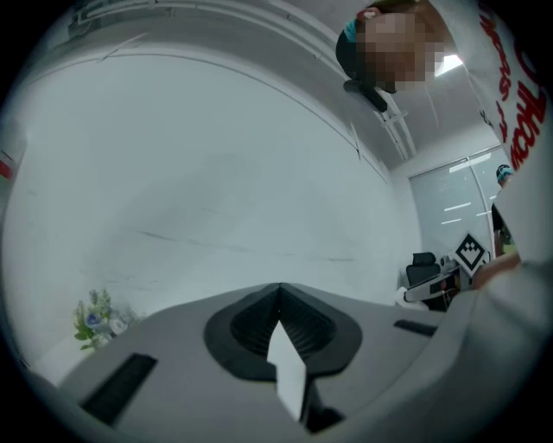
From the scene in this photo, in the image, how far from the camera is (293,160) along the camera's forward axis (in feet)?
1.963

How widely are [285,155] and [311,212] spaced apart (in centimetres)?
29.8

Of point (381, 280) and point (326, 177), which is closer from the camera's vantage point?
point (326, 177)

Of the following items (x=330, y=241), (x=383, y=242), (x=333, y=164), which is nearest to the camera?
(x=330, y=241)

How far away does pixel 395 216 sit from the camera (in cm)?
145.9

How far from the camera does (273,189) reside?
51.1 cm

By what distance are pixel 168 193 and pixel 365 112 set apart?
262.4cm

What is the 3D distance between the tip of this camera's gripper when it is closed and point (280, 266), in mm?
376

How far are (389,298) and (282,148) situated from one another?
1741mm

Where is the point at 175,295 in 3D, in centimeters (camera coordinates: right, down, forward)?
(-28.7, 21.3, 28.5)

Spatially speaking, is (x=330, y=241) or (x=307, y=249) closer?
(x=307, y=249)

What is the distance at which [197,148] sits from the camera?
38.4cm

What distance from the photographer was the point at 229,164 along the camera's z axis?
43.6cm

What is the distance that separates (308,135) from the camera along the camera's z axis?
713mm

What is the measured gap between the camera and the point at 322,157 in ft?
2.404

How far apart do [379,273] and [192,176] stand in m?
1.421

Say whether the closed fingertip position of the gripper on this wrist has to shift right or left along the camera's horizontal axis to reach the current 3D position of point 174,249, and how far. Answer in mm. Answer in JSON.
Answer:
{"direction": "left", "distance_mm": 298}

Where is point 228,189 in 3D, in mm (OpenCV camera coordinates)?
(-165, -107, 422)

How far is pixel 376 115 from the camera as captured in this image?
1.077 metres

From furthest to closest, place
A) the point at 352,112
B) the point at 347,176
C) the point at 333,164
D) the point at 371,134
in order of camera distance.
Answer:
1. the point at 371,134
2. the point at 352,112
3. the point at 347,176
4. the point at 333,164

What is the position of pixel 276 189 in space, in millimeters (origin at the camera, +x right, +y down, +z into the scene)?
(-4, -128, 518)

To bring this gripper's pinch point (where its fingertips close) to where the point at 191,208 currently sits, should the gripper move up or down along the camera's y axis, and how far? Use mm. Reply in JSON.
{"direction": "up", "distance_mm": 91}

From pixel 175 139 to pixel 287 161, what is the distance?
465 millimetres

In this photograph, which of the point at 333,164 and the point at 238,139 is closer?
the point at 238,139

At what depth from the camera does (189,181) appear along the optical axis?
0.360 metres

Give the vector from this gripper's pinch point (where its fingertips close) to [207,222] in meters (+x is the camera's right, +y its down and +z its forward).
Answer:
(-0.220, -0.047, 0.261)

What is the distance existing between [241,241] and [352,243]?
2.204 ft
